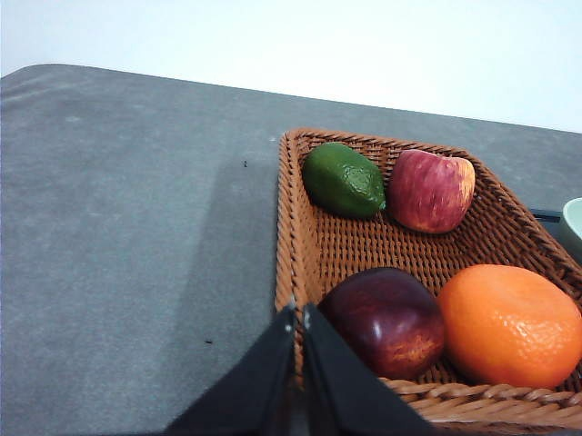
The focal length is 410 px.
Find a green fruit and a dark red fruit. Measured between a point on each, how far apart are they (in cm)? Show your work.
Green fruit: at (345, 180), depth ≈ 35.0 cm
Dark red fruit: at (386, 320), depth ≈ 20.0 cm
Offset in the image plane ≈ 8.1 cm
Depth offset = 35.0 - 20.0 = 15.0 cm
Total distance = √(offset in the image plane² + depth offset²) = √(8.1² + 15.0²) = 17.0 cm
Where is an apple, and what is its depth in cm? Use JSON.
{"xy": [432, 190], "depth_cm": 33.5}
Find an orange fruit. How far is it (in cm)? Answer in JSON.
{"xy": [509, 323], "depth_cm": 21.2}
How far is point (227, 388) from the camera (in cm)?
8.1
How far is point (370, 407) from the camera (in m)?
0.075
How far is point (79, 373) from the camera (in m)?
0.226
